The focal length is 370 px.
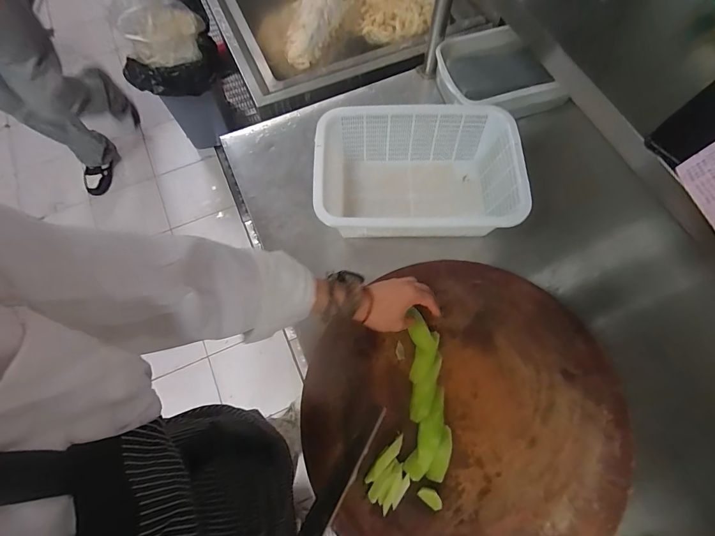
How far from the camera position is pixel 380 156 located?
0.804 m

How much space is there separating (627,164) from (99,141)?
77.82 inches

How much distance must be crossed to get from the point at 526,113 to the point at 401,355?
25.52 inches

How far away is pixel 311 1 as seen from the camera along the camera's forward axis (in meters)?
0.939

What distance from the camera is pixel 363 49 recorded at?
3.159 ft

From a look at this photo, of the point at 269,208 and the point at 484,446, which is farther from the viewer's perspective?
the point at 269,208

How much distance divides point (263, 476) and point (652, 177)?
3.104 ft

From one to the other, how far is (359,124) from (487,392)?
1.797ft

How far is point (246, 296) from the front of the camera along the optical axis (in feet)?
1.410

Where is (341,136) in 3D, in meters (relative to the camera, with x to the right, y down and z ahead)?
(-0.034, -0.271, 0.763)

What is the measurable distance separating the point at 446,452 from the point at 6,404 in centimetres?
50.1

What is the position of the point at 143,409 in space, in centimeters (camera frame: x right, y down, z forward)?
(-18.7, 12.4, 32.4)

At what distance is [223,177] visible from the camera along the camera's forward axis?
1.724m

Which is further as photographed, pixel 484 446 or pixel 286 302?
pixel 484 446

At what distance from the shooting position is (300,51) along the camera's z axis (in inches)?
35.30

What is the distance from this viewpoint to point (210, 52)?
1.334 m

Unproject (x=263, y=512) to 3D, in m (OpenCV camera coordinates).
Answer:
(-0.128, 0.334, 0.505)

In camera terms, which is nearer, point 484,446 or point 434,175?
point 484,446

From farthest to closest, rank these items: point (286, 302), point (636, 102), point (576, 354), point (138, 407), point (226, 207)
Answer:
point (226, 207), point (636, 102), point (576, 354), point (286, 302), point (138, 407)

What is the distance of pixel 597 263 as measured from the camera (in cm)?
92.2

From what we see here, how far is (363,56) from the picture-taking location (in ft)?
3.057

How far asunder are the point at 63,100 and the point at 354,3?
40.45 inches

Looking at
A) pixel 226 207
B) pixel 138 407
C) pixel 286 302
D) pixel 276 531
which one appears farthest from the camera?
pixel 226 207
